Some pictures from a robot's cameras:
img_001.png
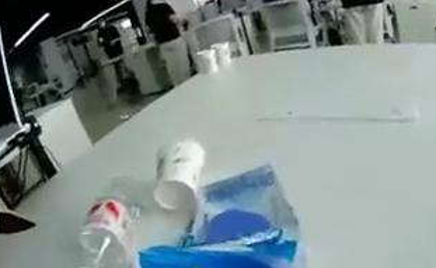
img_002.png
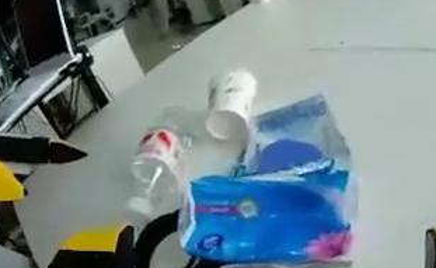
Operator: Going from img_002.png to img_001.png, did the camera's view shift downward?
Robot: no
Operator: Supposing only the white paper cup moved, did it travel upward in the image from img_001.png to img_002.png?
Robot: yes
